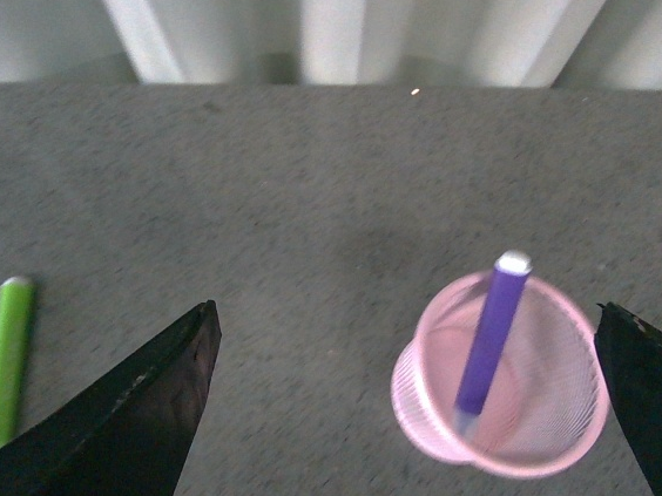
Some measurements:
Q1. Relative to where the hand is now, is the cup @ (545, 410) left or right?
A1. right

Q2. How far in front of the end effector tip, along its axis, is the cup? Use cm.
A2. 8.2

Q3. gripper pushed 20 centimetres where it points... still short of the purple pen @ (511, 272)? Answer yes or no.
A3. No

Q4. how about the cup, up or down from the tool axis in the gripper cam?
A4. down

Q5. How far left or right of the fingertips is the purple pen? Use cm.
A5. right: 5.8

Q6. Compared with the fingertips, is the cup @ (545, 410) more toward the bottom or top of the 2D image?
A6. Bottom

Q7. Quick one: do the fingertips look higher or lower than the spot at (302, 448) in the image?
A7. Higher

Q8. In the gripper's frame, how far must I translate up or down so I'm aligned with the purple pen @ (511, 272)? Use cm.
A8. down: 5.3

